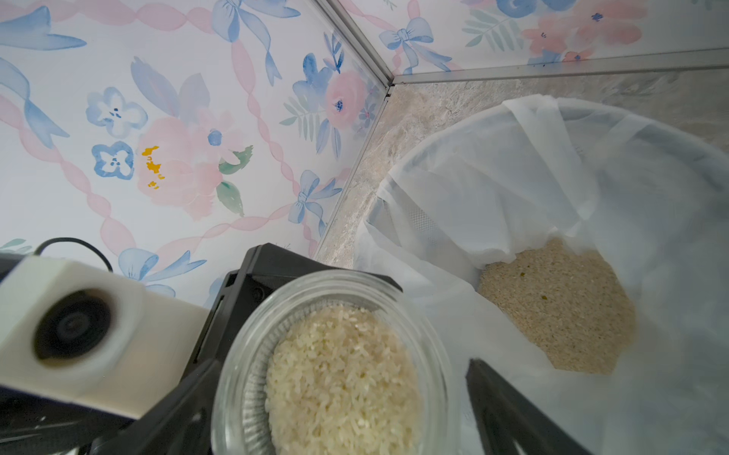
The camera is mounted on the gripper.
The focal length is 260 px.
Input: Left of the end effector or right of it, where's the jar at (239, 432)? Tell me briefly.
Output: I'd say left.
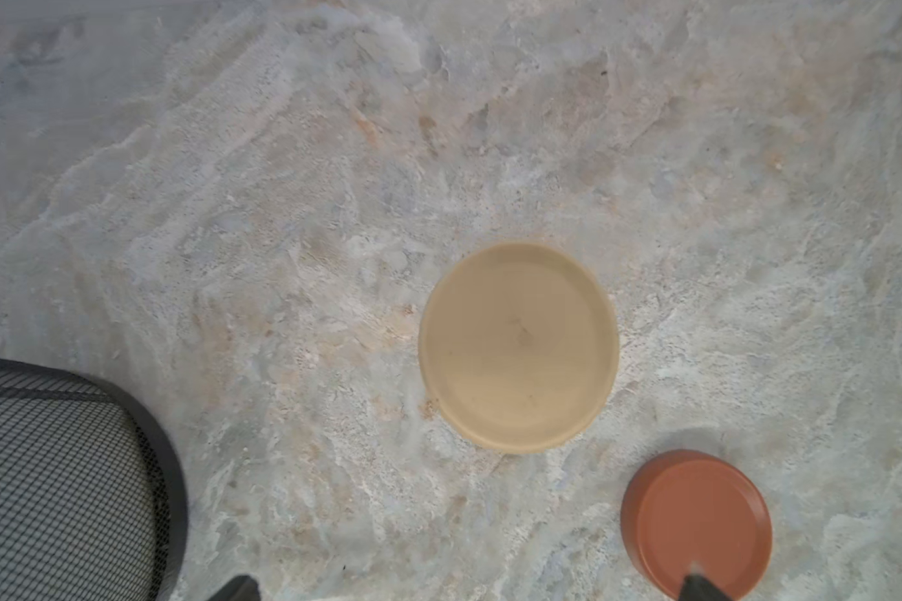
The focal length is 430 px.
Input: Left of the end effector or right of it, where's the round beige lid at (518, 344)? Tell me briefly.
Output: I'd say right.
